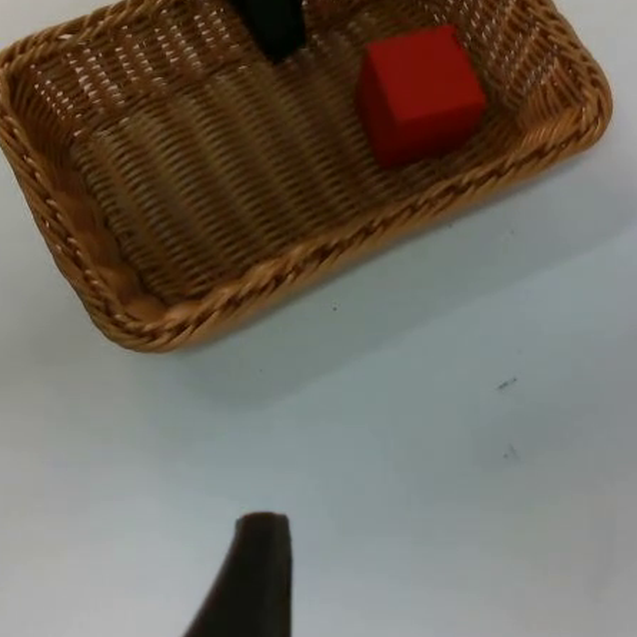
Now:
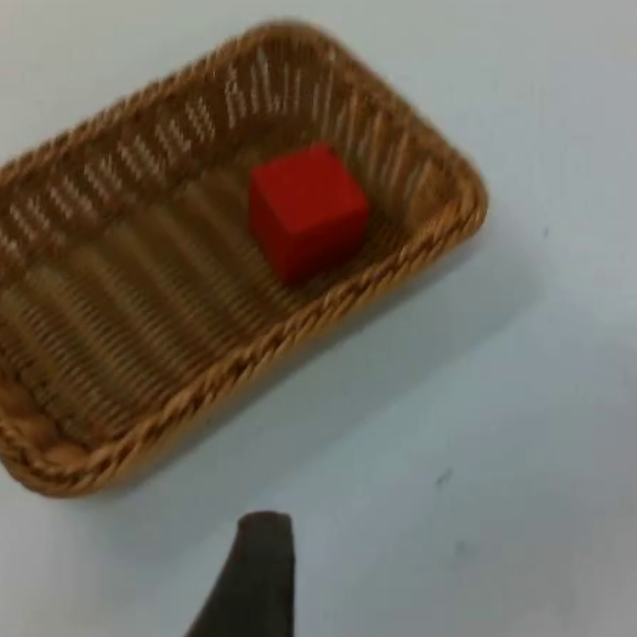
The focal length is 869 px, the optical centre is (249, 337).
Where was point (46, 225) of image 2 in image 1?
[149, 70]
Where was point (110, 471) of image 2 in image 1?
[187, 333]
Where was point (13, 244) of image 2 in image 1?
[114, 85]
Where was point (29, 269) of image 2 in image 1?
[127, 113]
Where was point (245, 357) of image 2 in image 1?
[331, 244]
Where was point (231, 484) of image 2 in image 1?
[296, 360]
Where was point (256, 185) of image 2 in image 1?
[371, 60]
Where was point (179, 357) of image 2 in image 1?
[265, 227]
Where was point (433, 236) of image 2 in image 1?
[546, 144]
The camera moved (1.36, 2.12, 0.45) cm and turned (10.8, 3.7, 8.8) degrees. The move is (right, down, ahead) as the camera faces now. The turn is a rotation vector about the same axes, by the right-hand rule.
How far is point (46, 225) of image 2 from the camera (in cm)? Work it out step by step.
Match in image 1: (149, 70)
Lens distortion: small
With the camera's turn undone = (149, 70) rotated by (-10.8, -3.7, -8.8) degrees = (70, 261)
Parallax in y = 261 - 225 = 36 px
Pixels from centre = 261 - 337 = -76 px
Depth = (focal length * move down - pixels from centre * move ahead) / parallax = (869 * 2.12 - (-76) * 0.45) / 36 = (1842.28 - (-34.2)) / 36 = 1876.48 / 36 = 52.1 cm
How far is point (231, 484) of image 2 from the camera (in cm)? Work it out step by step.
Match in image 1: (296, 360)
Lens distortion: small
With the camera's turn undone = (296, 360) rotated by (-10.8, -3.7, -8.8) degrees = (256, 523)
Parallax in y = 523 - 484 = 39 px
Pixels from centre = 523 - 337 = 186 px
Depth = (focal length * move down - pixels from centre * move ahead) / parallax = (869 * 2.12 - 186 * 0.45) / 39 = (1842.28 - 83.7) / 39 = 1758.58 / 39 = 45.1 cm
